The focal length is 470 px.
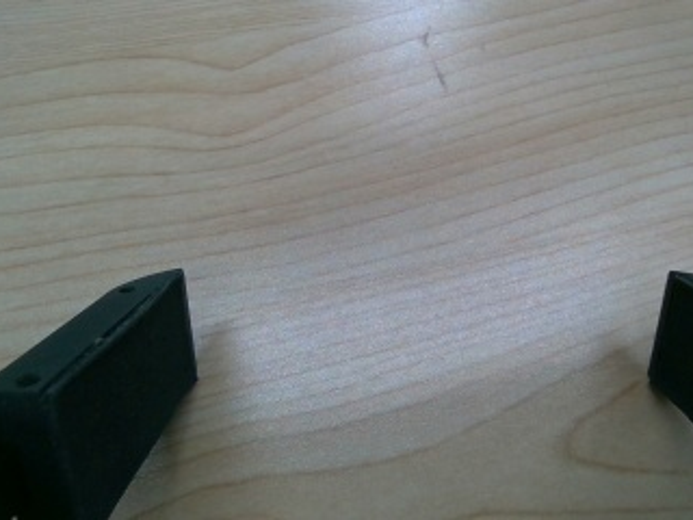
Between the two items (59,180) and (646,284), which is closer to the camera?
(646,284)

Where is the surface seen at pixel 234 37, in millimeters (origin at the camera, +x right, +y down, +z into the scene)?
(-33, -67, 144)

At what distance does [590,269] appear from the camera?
0.343ft

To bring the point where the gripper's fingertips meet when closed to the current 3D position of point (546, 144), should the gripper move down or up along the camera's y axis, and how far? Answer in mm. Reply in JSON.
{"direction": "up", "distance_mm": 38}

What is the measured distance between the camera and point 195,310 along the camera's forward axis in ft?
0.351

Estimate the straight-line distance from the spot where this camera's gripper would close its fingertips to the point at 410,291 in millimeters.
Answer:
8

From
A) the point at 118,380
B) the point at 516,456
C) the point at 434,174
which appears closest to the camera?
the point at 118,380

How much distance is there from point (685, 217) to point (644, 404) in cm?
4.8

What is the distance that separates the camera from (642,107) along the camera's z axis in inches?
4.86

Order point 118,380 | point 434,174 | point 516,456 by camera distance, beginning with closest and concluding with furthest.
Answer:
point 118,380 → point 516,456 → point 434,174

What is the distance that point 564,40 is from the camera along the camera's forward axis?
0.136m

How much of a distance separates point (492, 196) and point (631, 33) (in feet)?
0.249

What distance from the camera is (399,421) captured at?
9.4 cm

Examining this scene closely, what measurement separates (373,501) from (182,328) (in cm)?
4.7

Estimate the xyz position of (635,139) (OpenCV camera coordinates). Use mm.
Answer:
(77, -32, 119)

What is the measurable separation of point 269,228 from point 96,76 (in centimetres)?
7.5

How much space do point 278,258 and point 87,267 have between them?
4.4 centimetres

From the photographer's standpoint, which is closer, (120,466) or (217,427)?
(120,466)

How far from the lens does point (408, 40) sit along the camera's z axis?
0.140 m

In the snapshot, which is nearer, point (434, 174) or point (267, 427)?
point (267, 427)

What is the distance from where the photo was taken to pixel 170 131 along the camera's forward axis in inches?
5.09

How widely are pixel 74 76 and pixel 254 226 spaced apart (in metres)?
0.077

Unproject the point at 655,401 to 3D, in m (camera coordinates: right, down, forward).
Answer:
(0.063, 0.029, 0.092)

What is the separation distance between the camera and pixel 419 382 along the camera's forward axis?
0.097m

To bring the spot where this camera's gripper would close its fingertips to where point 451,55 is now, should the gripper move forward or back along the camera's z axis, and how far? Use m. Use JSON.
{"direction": "forward", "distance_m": 0.023}

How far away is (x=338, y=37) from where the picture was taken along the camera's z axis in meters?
0.142

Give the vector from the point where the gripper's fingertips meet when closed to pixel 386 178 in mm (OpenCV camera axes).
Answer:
(-7, -28, 6)
